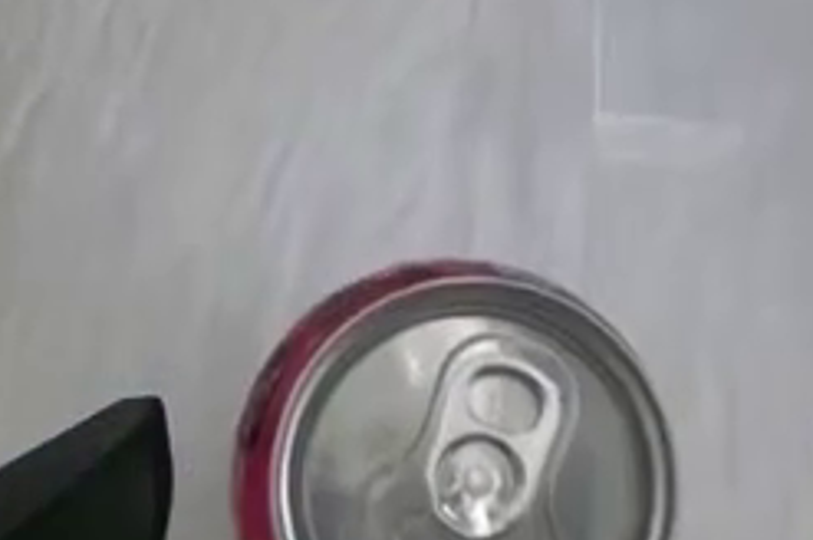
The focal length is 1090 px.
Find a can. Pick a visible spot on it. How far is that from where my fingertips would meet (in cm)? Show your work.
Where the fingertips would meet: at (519, 468), depth ~ 10.9 cm
Can: at (452, 432), depth ~ 15.4 cm
Forward = object depth - fingertip depth = 15.4 - 10.9 = 4.5 cm
Right of the fingertips ~ -0.5 cm
Down from the fingertips ~ 0.3 cm
Total distance = sqrt(forward**2 + right**2 + down**2) = sqrt(4.5**2 + (-0.5)**2 + 0.3**2) = 4.5 cm
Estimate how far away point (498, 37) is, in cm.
29.0
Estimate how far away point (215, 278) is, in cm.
27.0
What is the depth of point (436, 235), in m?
0.277
